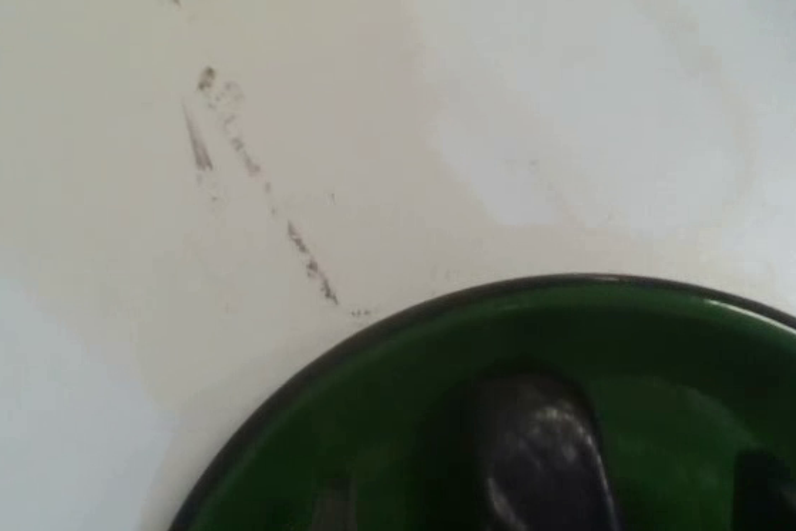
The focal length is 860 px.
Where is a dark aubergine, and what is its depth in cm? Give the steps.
Location: (547, 491)
Edges: (486, 517), (609, 486)
Size in pixels = √((609 − 486)² + (517 − 486)²) = 127 px
Actual size ≈ 2.9 cm
Depth = focal length × actual size ÷ size in pixels = 860 × 2.9 ÷ 127 = 19.6 cm
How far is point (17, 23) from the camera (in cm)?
26.0
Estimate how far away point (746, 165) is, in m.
0.241
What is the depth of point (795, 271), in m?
0.236
